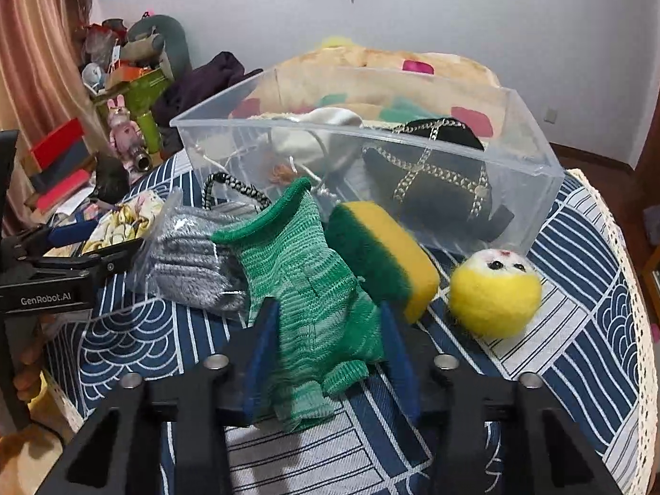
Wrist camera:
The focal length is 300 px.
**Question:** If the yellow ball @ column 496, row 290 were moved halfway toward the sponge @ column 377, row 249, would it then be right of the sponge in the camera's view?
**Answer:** Yes

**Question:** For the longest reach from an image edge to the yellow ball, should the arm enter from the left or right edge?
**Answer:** Left

